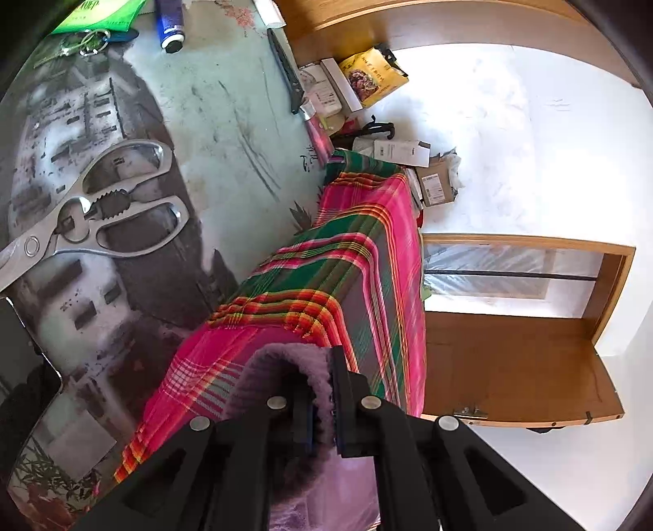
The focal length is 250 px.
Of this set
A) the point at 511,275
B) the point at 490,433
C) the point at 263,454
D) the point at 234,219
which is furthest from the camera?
the point at 511,275

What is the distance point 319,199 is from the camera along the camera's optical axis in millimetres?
355

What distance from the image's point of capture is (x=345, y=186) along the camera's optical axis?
323mm

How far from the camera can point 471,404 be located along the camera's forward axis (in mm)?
1001

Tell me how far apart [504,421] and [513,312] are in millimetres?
1069

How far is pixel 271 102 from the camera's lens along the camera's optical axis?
0.248 m

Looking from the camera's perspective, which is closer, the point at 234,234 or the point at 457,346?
the point at 234,234

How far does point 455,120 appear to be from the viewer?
0.793 metres

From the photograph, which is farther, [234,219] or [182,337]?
[234,219]

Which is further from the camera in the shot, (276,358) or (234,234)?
(234,234)

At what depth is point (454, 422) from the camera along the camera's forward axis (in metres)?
0.063

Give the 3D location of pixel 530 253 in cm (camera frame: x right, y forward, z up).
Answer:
(135.7, 121.9, 22.5)

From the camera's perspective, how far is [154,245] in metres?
0.158

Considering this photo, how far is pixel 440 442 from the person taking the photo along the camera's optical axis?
0.057 meters

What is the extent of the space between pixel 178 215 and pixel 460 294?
191.7 cm

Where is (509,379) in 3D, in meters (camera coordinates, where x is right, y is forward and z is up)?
(1.040, 1.054, -0.518)

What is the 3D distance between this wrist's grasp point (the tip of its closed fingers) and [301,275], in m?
0.067

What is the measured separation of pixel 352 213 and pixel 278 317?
14.3 cm

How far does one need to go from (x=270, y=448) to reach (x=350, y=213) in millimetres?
224

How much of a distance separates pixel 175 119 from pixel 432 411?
1.338m

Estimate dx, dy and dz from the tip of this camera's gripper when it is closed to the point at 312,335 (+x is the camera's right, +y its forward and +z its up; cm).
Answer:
(-0.6, 0.5, 0.9)

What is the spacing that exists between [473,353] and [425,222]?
2.905 feet

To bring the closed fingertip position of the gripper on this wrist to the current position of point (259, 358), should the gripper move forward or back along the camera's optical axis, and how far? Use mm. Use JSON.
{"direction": "back", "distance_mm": 29}

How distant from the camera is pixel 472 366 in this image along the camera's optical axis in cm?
125.8

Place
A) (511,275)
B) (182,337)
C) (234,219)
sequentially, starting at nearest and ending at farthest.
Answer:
(182,337), (234,219), (511,275)

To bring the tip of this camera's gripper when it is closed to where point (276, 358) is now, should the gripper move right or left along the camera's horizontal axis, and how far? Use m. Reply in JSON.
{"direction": "left", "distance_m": 0.020}

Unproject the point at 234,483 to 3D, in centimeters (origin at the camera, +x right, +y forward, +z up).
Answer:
(-2.1, 4.3, -4.6)
